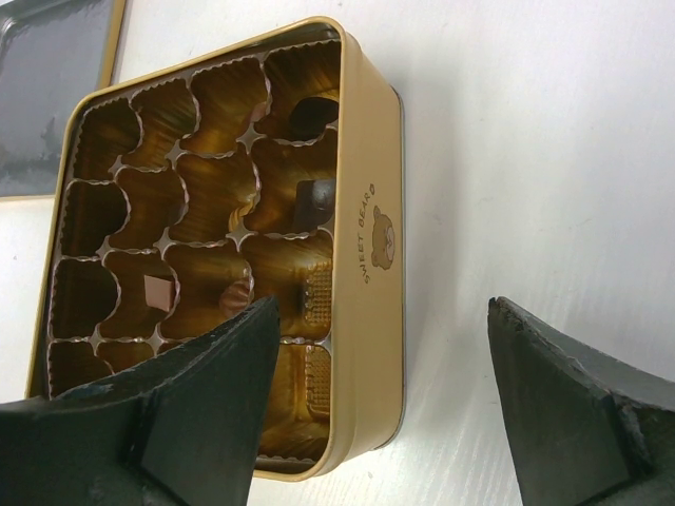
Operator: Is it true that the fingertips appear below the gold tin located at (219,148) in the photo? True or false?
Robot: true
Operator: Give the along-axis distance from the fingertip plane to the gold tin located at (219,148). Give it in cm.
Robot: around 11.7 cm
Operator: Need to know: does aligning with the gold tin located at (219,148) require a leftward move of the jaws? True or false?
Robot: true
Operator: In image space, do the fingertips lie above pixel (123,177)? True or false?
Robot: false
